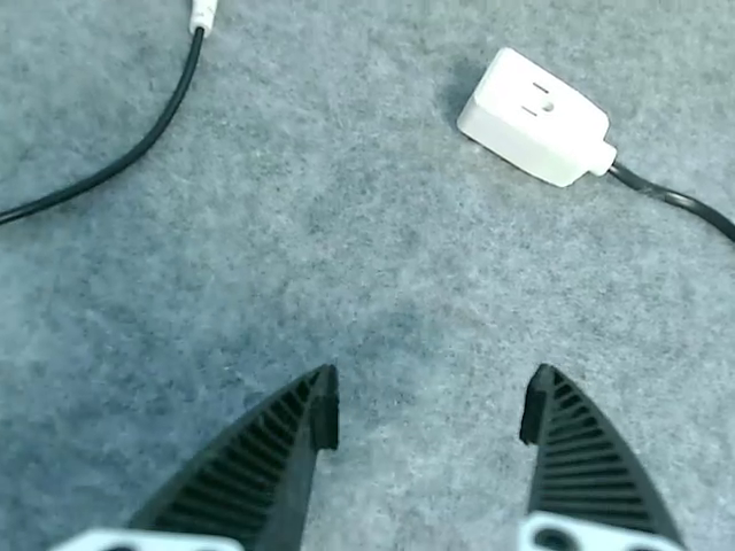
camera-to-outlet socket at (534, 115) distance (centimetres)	19
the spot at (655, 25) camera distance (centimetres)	25
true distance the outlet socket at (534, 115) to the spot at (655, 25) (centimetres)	12
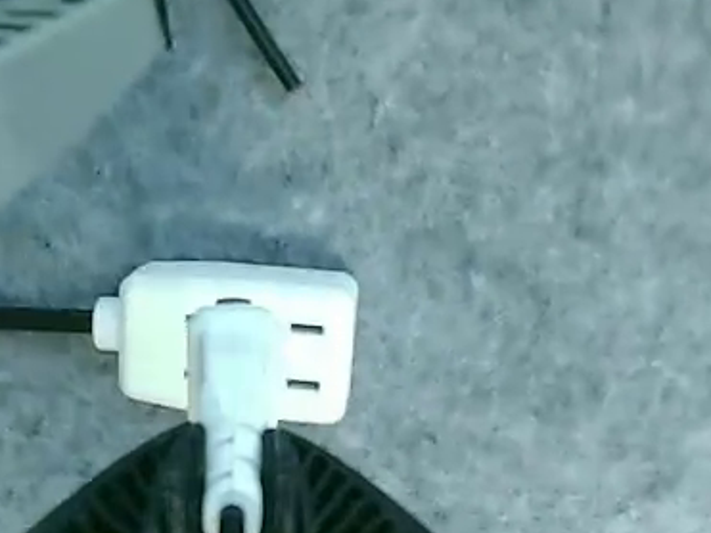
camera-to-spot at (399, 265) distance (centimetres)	20
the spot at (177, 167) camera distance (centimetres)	19
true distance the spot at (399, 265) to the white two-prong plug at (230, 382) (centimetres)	7
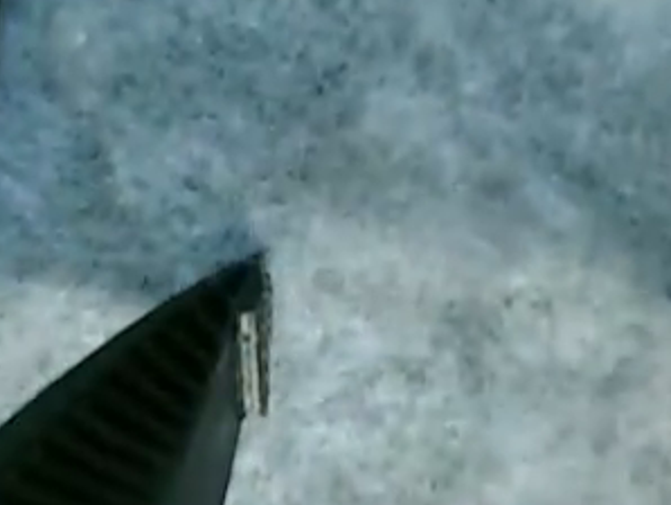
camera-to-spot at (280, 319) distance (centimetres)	14
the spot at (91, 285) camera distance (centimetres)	14
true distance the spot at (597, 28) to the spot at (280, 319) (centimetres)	6
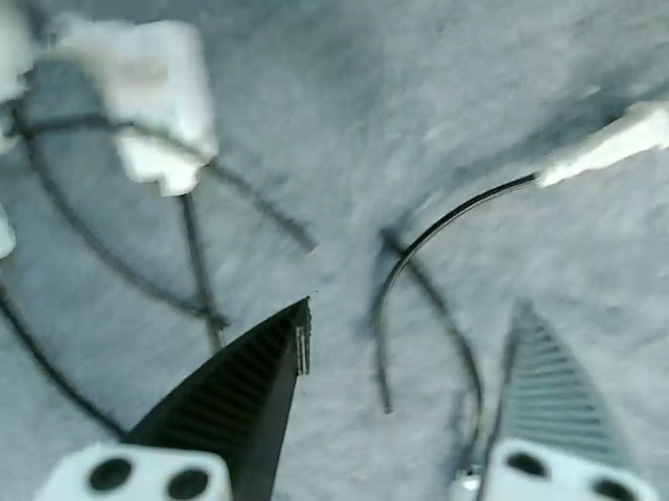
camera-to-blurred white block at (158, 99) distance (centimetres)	21
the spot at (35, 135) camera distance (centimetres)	22
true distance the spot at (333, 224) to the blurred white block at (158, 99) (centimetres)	9
